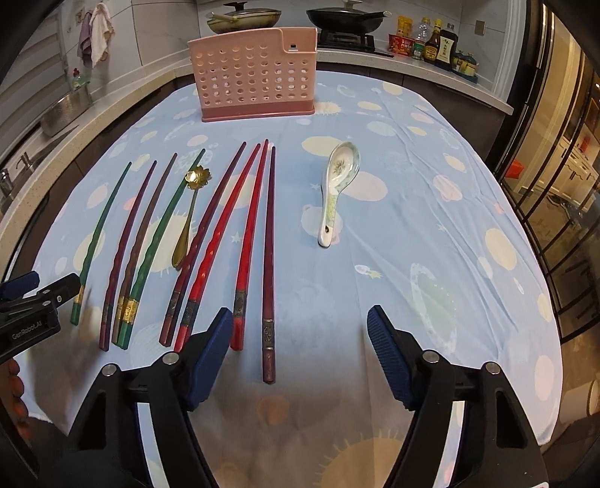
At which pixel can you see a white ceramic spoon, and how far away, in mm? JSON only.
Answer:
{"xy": [335, 187], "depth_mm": 212}

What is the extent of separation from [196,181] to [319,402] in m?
0.219

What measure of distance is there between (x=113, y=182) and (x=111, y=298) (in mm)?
193

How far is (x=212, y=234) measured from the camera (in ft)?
0.602

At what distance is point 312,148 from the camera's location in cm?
25.7

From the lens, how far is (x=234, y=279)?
16.2 cm

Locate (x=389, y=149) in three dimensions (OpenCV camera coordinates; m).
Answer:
(0.113, -0.132, 0.264)

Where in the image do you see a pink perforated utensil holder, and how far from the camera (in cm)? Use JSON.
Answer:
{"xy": [255, 75], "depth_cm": 25.6}

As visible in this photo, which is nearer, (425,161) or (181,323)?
(181,323)

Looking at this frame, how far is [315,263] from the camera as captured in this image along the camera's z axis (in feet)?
0.558

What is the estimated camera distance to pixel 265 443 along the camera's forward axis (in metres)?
0.100

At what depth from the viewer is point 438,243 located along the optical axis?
0.182 meters

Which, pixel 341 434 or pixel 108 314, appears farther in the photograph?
pixel 108 314

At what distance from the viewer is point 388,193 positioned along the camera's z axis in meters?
0.215

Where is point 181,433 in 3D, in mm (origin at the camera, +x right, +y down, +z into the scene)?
(-31, 47, 41)

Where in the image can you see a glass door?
(554,169)

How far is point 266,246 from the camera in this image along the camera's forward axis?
17.7 centimetres

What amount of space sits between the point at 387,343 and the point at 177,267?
157 mm

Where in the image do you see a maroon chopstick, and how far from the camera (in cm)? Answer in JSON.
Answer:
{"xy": [269, 270], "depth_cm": 16.6}

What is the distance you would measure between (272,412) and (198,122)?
0.401 m

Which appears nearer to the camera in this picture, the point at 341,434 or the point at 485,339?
the point at 341,434
